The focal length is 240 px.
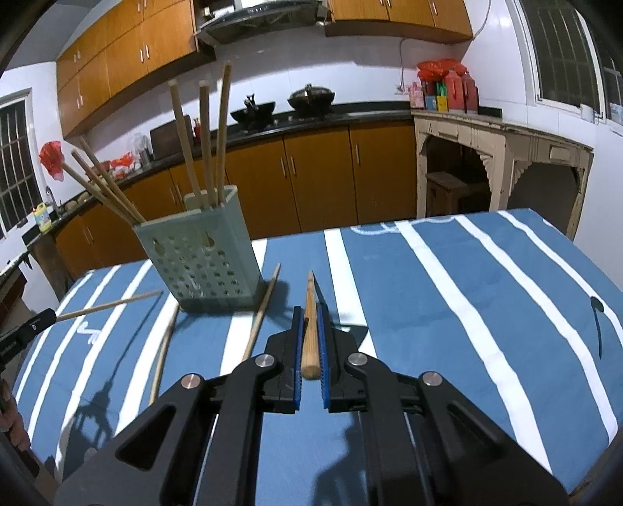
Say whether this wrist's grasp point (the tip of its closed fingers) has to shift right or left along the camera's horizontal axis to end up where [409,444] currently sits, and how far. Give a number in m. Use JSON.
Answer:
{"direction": "right", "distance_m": 0.022}

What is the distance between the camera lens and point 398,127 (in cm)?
122.8

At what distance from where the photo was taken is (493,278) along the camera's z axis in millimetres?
266

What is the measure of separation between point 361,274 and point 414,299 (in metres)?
0.08

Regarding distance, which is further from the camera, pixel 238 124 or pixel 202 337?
pixel 238 124

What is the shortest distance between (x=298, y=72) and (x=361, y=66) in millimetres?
507

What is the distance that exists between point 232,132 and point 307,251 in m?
1.71

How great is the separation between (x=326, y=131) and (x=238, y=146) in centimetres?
51.7

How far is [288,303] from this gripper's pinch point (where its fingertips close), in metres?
0.17

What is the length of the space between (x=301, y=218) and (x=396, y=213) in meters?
0.65

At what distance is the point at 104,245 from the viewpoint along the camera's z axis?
53.99 inches

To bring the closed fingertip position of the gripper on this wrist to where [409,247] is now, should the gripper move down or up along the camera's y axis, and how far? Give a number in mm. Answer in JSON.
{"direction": "up", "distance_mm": 45}

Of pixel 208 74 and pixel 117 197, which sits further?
pixel 208 74

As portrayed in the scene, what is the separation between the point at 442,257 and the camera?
1.065 ft

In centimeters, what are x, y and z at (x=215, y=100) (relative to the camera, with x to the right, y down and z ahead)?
(-77.8, -123.1, 154.8)

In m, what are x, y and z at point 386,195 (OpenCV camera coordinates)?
(0.486, -0.369, 1.483)

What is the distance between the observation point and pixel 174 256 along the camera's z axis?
25.0 centimetres

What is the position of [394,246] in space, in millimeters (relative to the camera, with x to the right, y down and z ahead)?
(132, -10, 368)

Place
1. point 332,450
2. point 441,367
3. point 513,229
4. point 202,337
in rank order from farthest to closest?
1. point 513,229
2. point 202,337
3. point 441,367
4. point 332,450

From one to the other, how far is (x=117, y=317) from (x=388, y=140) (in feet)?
4.87

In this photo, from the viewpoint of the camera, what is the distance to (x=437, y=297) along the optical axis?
0.863 feet

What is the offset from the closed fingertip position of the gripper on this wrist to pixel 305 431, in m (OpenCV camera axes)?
(-0.006, 0.114, 0.031)

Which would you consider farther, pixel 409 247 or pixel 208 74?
pixel 208 74

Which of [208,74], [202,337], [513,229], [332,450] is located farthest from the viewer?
[208,74]

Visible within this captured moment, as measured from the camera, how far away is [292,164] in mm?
1350

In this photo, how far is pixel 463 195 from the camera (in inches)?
39.65

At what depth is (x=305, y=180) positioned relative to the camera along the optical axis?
1411mm
